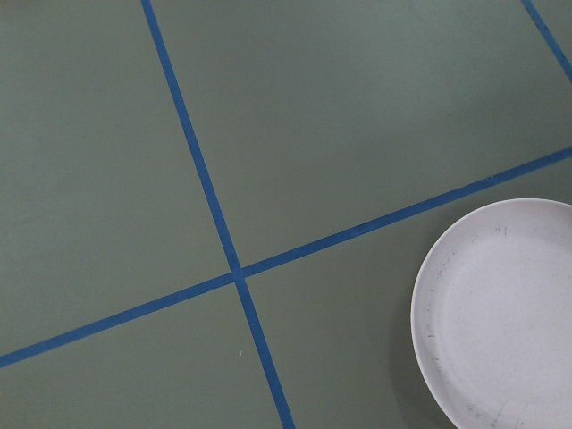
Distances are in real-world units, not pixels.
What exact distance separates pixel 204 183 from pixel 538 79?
36.7 cm

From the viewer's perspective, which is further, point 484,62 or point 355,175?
point 484,62

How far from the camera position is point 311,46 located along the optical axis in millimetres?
452

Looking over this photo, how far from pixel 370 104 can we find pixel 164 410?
1.165 feet

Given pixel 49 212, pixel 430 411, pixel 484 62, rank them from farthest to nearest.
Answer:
pixel 484 62
pixel 49 212
pixel 430 411

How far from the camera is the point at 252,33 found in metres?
0.46

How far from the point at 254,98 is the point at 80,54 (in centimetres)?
20.0

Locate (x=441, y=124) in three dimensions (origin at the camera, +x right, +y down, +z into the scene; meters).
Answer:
(0.159, -0.095, 0.427)

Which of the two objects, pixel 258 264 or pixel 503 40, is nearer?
pixel 258 264

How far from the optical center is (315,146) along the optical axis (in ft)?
1.39

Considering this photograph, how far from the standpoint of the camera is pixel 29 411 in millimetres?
367

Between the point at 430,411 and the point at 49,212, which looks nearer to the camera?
the point at 430,411

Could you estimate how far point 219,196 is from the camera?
16.25 inches

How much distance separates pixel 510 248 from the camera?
0.39 m

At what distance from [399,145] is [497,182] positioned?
102 mm

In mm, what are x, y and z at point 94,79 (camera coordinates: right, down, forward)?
(-207, -148, 447)

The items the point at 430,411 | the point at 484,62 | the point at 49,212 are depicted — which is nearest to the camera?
the point at 430,411

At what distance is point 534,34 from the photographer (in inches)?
17.75

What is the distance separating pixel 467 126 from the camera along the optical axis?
426mm

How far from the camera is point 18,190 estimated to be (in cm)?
41.8

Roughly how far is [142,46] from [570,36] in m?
0.47

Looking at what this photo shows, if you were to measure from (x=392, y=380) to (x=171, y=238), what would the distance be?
0.24 meters

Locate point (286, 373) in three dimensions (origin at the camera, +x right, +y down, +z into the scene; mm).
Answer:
(0, 139, 371)
